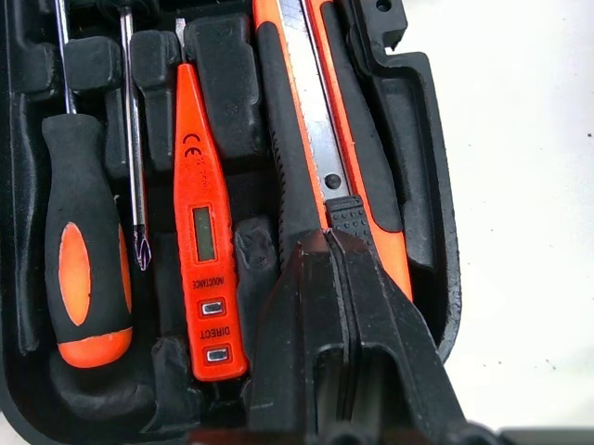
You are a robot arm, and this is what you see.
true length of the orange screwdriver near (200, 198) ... 11.8 cm
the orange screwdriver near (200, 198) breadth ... 1.6 cm
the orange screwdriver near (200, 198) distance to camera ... 11.1 cm
